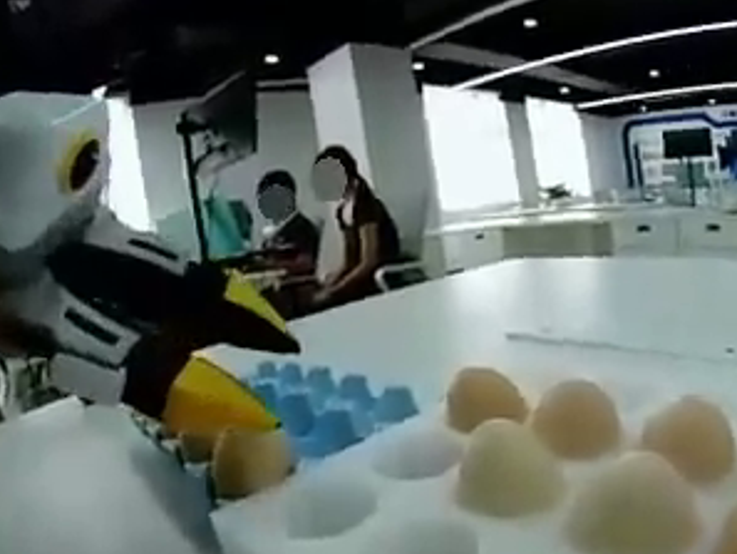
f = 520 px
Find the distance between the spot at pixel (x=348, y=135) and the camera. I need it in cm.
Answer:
449.0cm
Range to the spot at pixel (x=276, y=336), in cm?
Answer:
25.9cm
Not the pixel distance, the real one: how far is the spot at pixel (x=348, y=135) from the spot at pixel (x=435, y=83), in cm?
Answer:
185.0cm
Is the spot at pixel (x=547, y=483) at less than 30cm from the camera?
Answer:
Yes
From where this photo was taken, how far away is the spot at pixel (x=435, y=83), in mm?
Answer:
5744mm
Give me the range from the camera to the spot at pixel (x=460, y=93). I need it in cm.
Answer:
570.0cm
